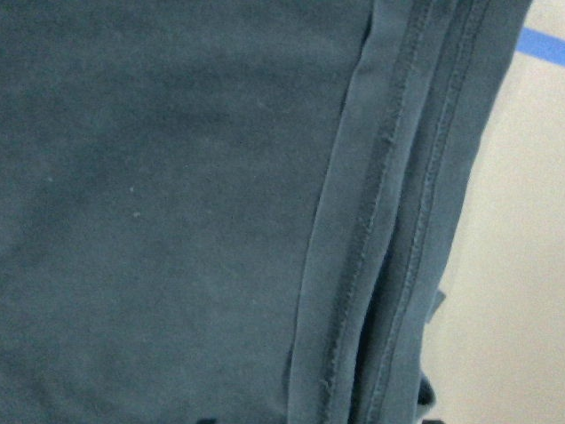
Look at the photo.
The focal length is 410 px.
Operator: Depth estimate for the spot at (x=273, y=168), please. Reply in plain English.
Robot: The camera is 6.3 inches from the spot at (x=273, y=168).
Operator: Camera distance of the spot at (x=321, y=286)? Reply in plain English.
Robot: Roughly 6.7 inches from the viewpoint.
Operator: For the log: distance between the spot at (x=469, y=12) and the spot at (x=239, y=148)? Reply in plain English.
Robot: I'd say 3.9 inches.
Operator: does the spot at (x=250, y=65) sit further than 10 inches away from the lens
Write 1 for yes and 0 for no.
Robot: 0
Operator: Need depth of the spot at (x=239, y=148) from the camera. Reply in plain English.
Robot: Roughly 6.1 inches from the viewpoint.
Operator: From this vantage point, how far off is the spot at (x=250, y=27)? Reply in plain English.
Robot: Maybe 5.7 inches.
